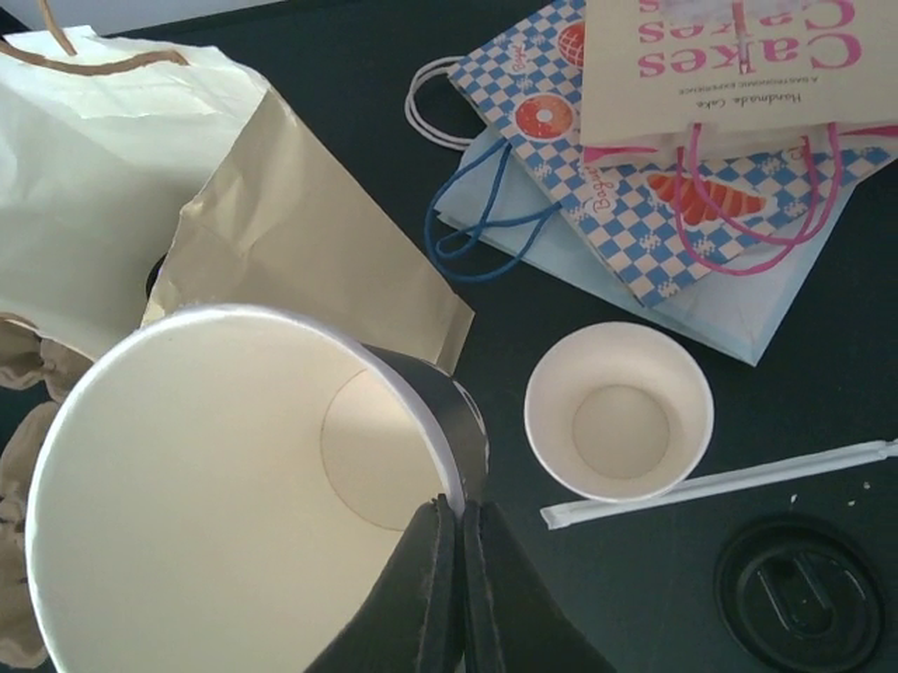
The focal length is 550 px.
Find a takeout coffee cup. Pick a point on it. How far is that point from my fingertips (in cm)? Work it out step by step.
Where the fingertips would meet: at (459, 529), depth ≈ 9.6 cm
Takeout coffee cup: at (619, 405), depth ≈ 36.7 cm
Ahead = object depth − fingertip depth = 36.7 − 9.6 = 27.1 cm
Right of the fingertips ≈ 11.5 cm
Down from the fingertips ≈ 1.2 cm
Total distance = √(ahead² + right² + down²) = √(27.1² + 11.5² + 1.2²) = 29.5 cm
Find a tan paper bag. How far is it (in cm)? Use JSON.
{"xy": [282, 232], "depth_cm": 22.4}
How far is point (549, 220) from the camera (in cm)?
41.8
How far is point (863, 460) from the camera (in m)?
0.332
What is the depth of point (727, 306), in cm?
35.8
